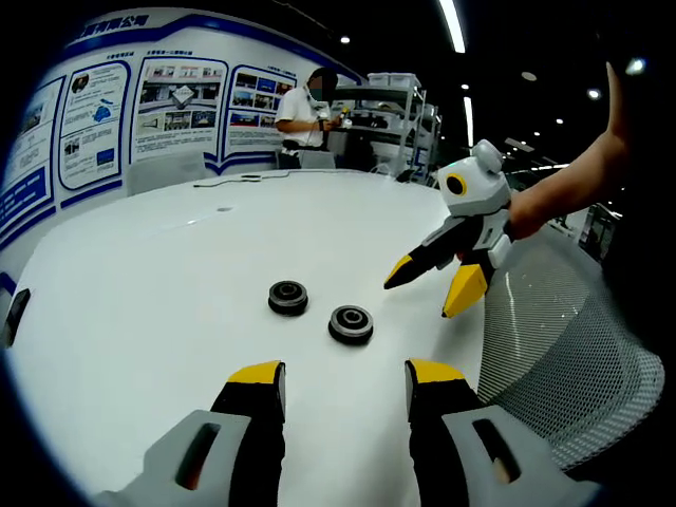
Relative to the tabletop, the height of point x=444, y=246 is 8cm.
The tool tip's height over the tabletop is 6cm.
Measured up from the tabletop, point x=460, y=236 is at 10cm.
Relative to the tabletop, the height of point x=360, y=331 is 2cm.
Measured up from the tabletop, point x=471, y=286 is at 9cm.
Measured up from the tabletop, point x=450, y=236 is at 9cm.
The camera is 17cm above the tabletop.
